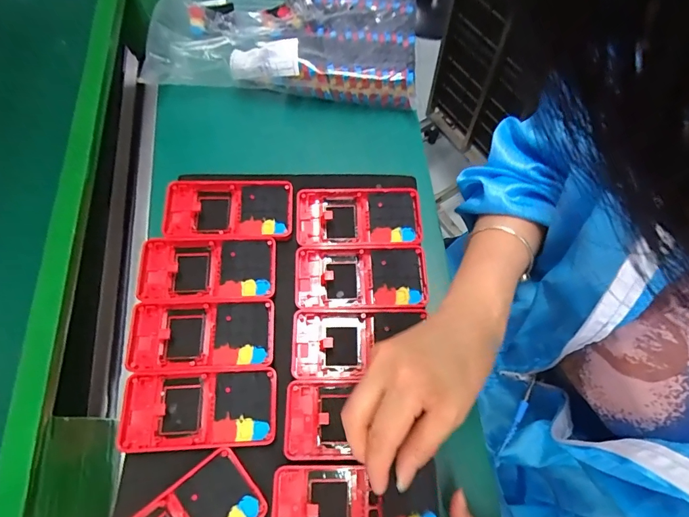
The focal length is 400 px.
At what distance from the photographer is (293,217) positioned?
41.7 centimetres

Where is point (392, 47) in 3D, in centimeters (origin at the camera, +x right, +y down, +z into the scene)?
(5.4, -23.4, 46.1)

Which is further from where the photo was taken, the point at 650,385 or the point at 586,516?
the point at 586,516

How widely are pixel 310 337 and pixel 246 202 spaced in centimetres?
15.3

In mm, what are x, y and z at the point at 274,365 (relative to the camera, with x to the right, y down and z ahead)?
(-61, 94, 351)

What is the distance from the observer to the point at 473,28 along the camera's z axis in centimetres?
98.8

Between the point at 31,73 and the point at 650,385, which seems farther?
the point at 31,73

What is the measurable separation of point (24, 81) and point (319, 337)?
518 mm

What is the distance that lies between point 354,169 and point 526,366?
322mm

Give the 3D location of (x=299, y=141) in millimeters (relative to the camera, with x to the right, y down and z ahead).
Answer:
(-60, -154, 548)

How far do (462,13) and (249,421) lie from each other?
3.303ft

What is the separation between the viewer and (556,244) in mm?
351

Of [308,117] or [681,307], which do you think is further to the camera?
[308,117]

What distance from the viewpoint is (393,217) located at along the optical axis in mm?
405

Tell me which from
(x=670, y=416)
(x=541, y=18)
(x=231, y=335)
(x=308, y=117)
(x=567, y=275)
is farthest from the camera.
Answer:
(x=541, y=18)

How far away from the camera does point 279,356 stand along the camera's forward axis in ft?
1.16

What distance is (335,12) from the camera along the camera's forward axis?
478 millimetres

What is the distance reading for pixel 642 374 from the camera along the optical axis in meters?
0.24

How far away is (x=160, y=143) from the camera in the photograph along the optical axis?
0.57m

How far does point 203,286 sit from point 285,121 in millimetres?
250

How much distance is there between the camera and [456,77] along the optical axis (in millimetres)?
1111

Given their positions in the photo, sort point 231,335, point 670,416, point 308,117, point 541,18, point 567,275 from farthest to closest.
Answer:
point 541,18
point 308,117
point 231,335
point 567,275
point 670,416
